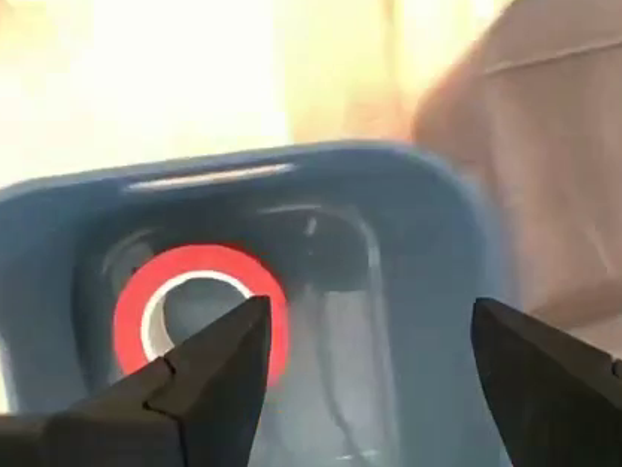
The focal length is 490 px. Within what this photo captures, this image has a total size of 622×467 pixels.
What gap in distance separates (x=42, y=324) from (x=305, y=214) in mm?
105

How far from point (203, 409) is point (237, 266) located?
0.116 m

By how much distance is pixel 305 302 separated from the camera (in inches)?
8.30

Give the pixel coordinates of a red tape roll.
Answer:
(199, 324)

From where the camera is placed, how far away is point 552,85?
0.708 feet

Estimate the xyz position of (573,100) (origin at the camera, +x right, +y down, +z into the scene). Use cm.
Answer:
(12.1, -6.1, 21.8)

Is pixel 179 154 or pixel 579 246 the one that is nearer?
pixel 179 154

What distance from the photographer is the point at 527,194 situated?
0.219 meters

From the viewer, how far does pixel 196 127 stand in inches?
7.91

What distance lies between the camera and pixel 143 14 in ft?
0.641

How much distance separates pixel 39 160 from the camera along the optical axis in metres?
0.195

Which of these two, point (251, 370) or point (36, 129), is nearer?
point (251, 370)

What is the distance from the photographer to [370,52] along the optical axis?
206 millimetres

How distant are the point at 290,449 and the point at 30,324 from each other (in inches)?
4.70

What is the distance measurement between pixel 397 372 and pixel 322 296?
4.8 centimetres

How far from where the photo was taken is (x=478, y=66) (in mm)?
212

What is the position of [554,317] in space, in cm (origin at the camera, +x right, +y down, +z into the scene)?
(11.6, 4.0, 22.5)
